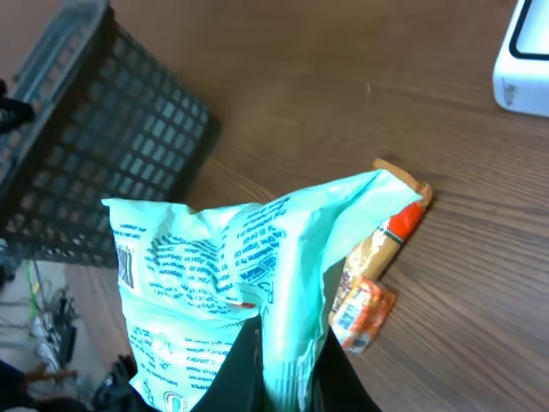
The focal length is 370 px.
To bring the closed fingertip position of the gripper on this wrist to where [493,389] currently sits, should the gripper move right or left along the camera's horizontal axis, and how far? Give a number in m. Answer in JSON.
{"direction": "right", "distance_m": 0.190}

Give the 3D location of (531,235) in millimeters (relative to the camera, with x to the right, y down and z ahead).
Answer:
(248, 28, 343)

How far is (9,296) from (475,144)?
3821 mm

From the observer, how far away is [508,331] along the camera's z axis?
32.7 centimetres

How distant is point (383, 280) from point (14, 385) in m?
2.141

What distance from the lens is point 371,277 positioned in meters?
0.409

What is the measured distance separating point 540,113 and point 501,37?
12.8cm

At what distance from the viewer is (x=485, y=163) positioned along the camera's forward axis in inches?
15.60

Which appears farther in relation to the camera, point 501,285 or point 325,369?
point 501,285

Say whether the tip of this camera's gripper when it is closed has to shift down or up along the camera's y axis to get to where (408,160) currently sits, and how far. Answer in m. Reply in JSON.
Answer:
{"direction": "up", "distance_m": 0.091}

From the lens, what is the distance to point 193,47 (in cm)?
95.9

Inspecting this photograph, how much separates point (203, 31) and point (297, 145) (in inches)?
22.07

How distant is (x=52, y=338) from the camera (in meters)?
2.583

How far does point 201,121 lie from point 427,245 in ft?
1.520

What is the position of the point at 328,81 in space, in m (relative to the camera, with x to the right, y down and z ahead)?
(0.089, -0.202, 0.600)

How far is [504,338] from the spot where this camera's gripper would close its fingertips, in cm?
32.2

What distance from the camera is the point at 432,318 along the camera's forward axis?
37.1 centimetres

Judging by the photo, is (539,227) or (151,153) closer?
(539,227)

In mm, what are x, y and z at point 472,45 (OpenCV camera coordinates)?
(256, -207, 460)

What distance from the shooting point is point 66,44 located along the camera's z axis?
0.631 m

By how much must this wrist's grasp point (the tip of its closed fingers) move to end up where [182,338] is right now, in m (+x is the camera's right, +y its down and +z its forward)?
(-0.033, 0.006, 0.021)

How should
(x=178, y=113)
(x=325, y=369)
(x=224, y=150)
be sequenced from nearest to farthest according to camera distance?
1. (x=325, y=369)
2. (x=178, y=113)
3. (x=224, y=150)

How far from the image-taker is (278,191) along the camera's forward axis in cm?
57.6

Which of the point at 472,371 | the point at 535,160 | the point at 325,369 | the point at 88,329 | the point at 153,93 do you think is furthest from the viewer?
the point at 88,329

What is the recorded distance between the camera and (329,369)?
67 millimetres

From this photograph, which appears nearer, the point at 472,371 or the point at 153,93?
the point at 472,371

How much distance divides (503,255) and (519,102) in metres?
0.167
